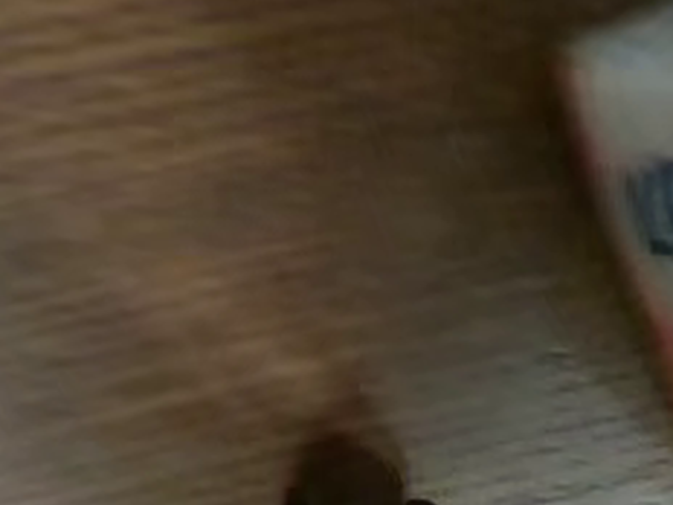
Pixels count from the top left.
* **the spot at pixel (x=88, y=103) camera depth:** 3.0 in
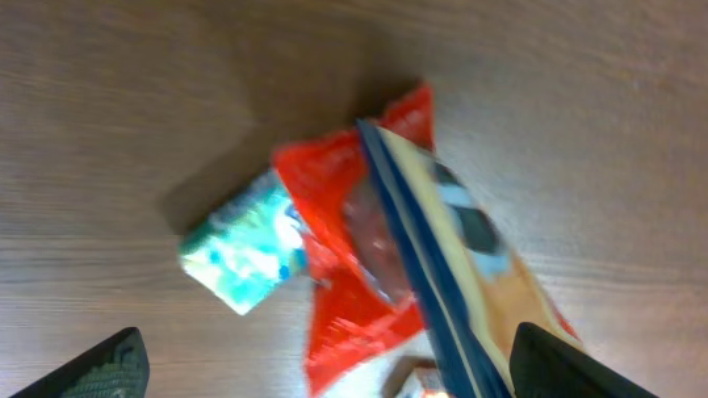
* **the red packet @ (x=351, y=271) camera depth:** 8.7 in
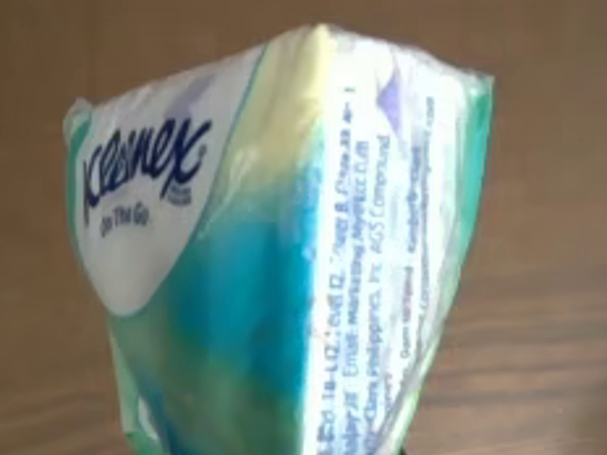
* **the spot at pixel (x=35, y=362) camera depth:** 11.0 in
